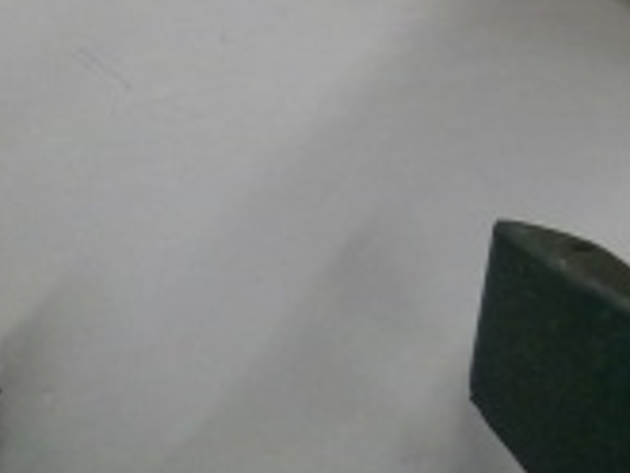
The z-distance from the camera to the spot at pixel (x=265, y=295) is 12.2 cm.
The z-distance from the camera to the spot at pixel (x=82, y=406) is 10.8 cm.
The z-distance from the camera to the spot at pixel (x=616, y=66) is 15.9 cm.
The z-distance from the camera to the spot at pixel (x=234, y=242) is 12.6 cm.
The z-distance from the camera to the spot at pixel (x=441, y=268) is 13.0 cm.
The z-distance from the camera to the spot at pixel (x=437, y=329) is 12.5 cm.
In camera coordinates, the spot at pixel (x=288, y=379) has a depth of 11.6 cm.
